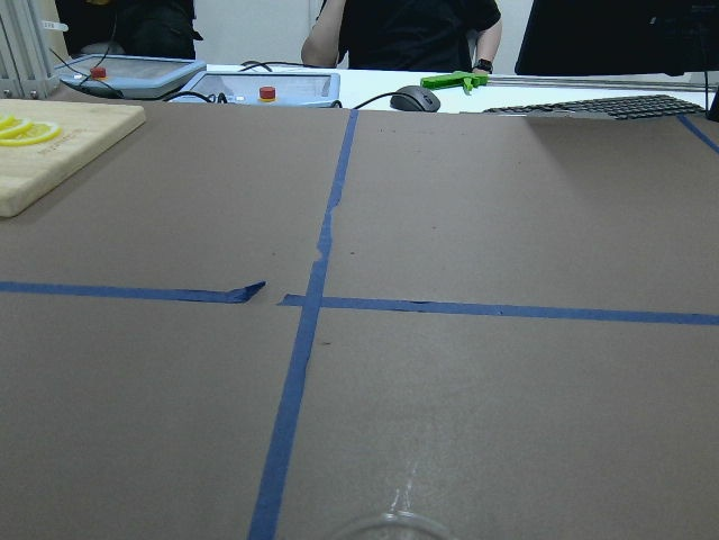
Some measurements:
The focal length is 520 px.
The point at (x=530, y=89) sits 115 centimeters from the camera.
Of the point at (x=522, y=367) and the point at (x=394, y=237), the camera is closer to the point at (x=522, y=367).
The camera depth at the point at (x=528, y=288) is 33 centimeters.
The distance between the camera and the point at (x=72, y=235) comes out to 37 centimeters.
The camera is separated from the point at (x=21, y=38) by 59 centimeters.
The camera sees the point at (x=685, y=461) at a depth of 23 centimeters.
